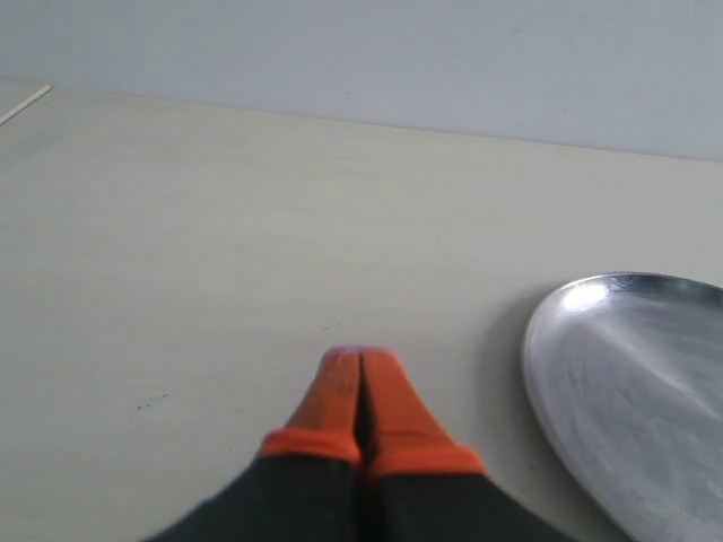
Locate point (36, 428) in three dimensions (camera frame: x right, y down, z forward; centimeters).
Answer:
(-17.0, 9.6, 29.6)

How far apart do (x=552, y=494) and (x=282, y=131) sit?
1.518ft

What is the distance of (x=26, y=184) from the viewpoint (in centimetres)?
48.5

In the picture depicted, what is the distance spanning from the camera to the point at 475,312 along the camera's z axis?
1.330ft

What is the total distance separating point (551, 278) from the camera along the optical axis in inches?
17.64

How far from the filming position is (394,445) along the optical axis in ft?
0.266

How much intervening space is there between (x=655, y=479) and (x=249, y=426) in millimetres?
224

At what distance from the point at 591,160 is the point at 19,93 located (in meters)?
0.653

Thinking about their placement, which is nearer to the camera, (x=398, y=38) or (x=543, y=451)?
(x=543, y=451)

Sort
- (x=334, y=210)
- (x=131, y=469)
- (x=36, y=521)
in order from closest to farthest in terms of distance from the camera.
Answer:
1. (x=36, y=521)
2. (x=131, y=469)
3. (x=334, y=210)

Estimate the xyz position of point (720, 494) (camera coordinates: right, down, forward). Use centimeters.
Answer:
(19.4, 13.4, 30.2)

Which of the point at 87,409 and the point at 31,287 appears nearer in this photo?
the point at 87,409

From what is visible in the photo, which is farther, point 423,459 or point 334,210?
point 334,210

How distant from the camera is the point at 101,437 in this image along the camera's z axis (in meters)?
0.295

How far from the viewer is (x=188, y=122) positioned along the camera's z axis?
2.032 ft

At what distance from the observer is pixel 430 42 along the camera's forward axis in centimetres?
61.3

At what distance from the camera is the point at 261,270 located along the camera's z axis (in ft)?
1.378

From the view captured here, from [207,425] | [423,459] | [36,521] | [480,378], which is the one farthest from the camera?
[480,378]

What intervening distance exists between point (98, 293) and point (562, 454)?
0.309 metres

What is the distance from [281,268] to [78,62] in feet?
1.353

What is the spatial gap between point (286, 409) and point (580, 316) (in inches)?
8.73

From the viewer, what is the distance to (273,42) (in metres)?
0.621

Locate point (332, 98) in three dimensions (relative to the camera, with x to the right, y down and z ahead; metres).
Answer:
(-0.032, -0.173, 0.655)
